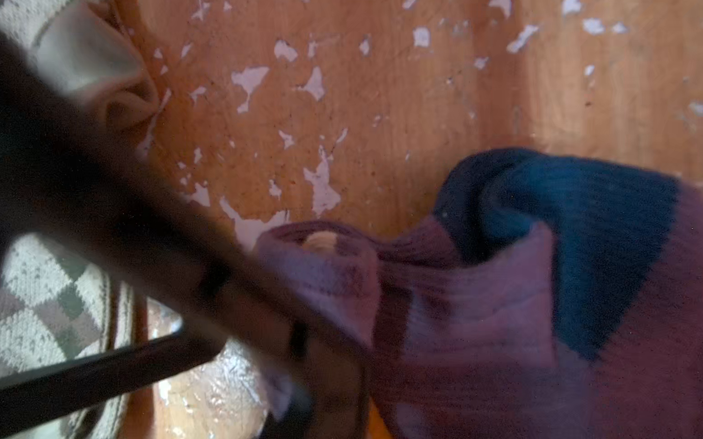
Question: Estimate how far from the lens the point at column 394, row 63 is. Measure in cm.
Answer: 10.0 centimeters

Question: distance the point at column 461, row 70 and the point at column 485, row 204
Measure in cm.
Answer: 3.9 centimeters

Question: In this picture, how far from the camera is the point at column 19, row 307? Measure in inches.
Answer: 4.2 inches

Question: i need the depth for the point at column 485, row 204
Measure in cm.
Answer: 8.9 centimeters

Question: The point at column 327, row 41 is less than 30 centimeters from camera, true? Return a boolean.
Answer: true

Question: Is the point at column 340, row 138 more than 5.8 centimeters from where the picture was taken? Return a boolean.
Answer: true

